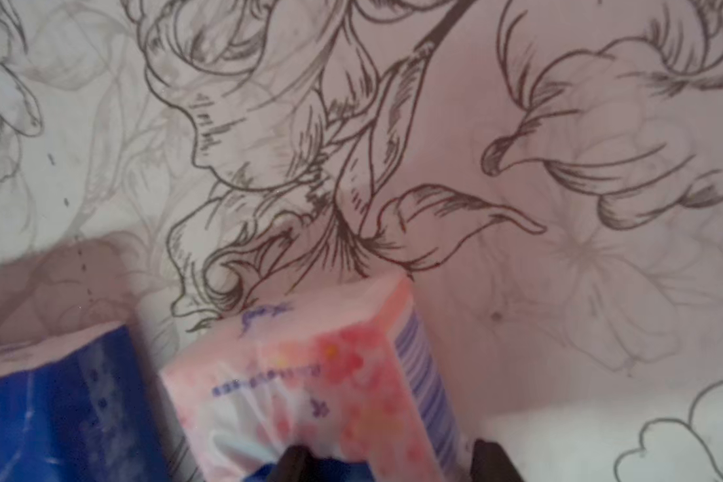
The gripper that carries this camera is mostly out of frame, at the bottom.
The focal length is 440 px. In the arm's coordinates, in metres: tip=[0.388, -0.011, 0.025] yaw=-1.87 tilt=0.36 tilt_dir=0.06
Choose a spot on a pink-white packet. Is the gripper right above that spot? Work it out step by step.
Pink-white packet: at (338, 371)
Where the gripper would land: (395, 471)
Error right in the image: about -0.010 m
Error up in the image: about 0.024 m
Image right, in the arm's axes = (cos(yaw), sin(yaw)) = (cos(-1.87), sin(-1.87)) = (-0.295, -0.956)
Image up, in the arm's axes = (-sin(yaw), cos(yaw)) = (0.956, -0.295)
Move = error right * image right + error up * image up = -0.010 * (-0.295, -0.956) + 0.024 * (0.956, -0.295) = (0.026, 0.002) m
Goal = tip + move = (0.388, -0.011) + (0.026, 0.002) = (0.414, -0.009) m
Distance to move = sqrt(0.026^2 + 0.002^2) = 0.026 m
Lined up (within 0.02 m)? 0.026 >= 0.02, so no
